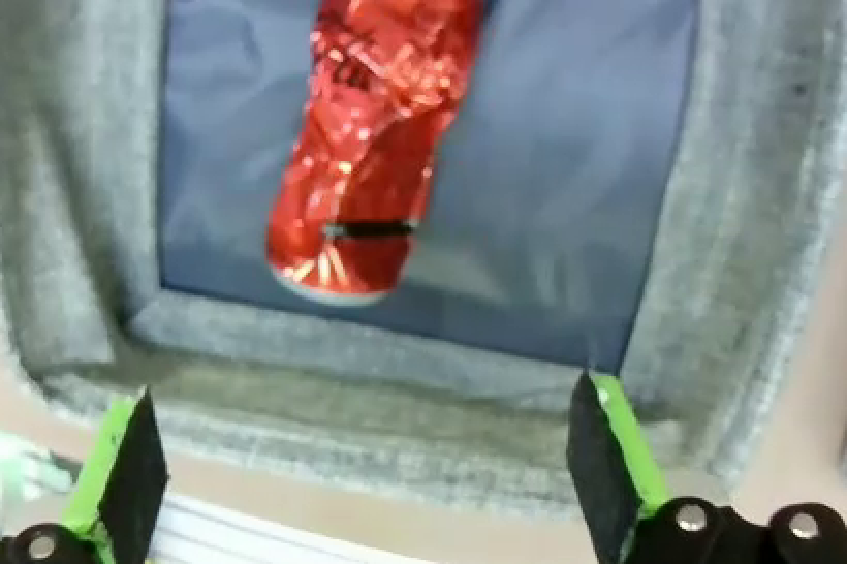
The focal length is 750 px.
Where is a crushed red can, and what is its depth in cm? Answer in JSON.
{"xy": [368, 122], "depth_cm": 25.7}
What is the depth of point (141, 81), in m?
0.312
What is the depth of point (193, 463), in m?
0.378
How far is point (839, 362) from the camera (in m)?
0.275
